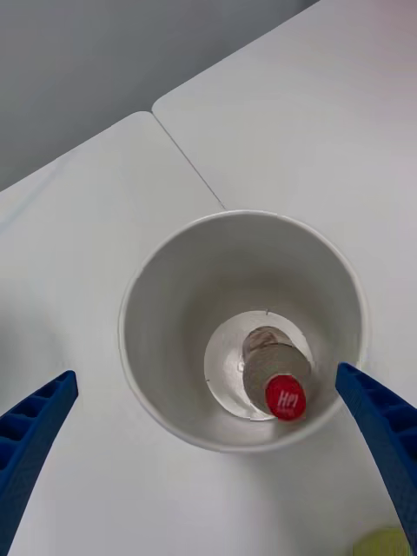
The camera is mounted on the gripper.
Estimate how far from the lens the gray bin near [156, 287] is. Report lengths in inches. 13.5
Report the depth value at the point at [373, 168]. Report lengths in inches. 22.1
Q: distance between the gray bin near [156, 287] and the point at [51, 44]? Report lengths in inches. 25.5
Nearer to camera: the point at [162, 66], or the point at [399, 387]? point at [399, 387]
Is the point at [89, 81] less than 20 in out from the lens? No.
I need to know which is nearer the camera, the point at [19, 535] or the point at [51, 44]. point at [19, 535]
